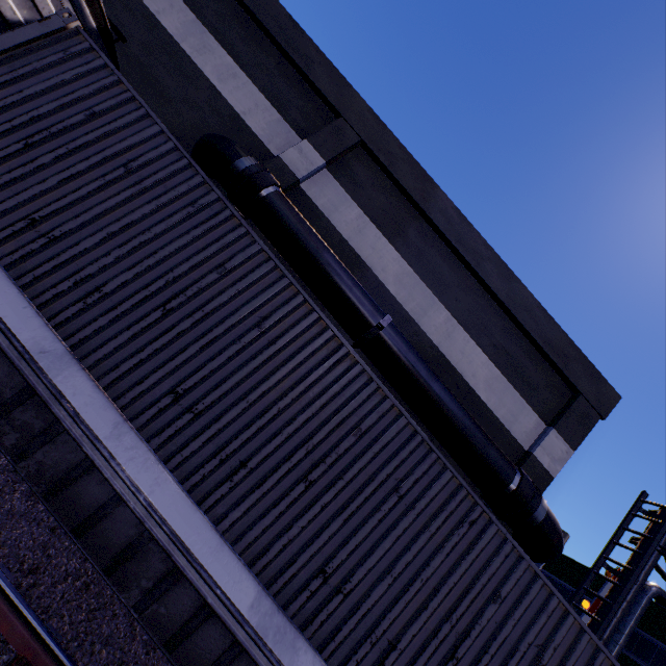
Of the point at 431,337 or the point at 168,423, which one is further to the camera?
the point at 431,337

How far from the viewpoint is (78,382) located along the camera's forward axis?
3393mm

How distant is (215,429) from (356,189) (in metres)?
8.57

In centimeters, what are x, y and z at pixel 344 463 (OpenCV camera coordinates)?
(14, 152, 387)

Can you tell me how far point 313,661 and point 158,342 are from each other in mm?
3651

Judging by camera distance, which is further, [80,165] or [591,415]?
[591,415]

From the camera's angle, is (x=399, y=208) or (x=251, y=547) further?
(x=399, y=208)

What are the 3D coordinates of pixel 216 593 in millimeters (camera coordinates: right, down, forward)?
(-1105, 2481, 3170)

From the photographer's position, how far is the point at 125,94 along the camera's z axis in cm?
418

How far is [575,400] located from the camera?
9836mm

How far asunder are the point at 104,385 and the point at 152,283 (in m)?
1.21

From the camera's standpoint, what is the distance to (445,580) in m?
3.81

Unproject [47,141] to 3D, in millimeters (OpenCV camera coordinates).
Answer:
(-3354, -2254, 3910)

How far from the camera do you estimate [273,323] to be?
13.1 feet

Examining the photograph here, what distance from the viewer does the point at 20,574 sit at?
133 inches

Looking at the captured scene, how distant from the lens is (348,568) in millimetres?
3660

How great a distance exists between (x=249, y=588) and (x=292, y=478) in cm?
109

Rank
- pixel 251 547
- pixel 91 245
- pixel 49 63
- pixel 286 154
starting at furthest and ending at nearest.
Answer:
pixel 286 154, pixel 49 63, pixel 91 245, pixel 251 547

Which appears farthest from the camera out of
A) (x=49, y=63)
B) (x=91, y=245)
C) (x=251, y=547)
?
(x=49, y=63)

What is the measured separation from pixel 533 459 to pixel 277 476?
851 cm

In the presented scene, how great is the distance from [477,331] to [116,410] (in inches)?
363

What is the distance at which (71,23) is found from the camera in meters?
4.17

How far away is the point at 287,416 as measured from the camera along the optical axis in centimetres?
384
